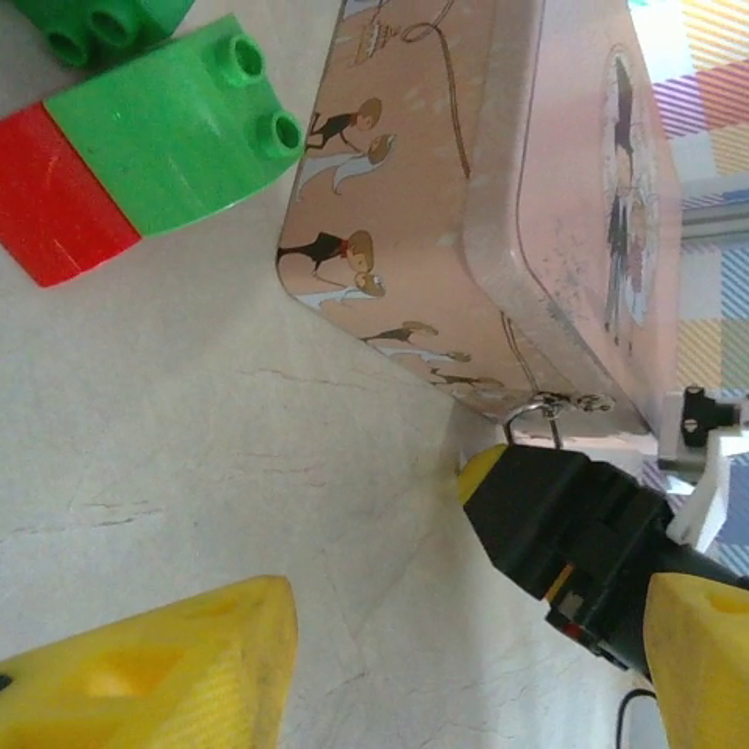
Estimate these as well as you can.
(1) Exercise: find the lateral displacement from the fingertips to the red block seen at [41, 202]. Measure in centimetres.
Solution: 8.8 centimetres to the left to line up with the red block seen at [41, 202].
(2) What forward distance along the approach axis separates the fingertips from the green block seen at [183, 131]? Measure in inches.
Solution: Roughly 2.6 inches ahead of the tips.
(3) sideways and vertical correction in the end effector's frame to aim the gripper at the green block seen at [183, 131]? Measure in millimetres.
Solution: The in-plane displacement from the gripper axis to the green block seen at [183, 131] amounts to 58 millimetres to the left and 63 millimetres up.
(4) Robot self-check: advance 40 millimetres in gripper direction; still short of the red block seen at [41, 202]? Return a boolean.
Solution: true
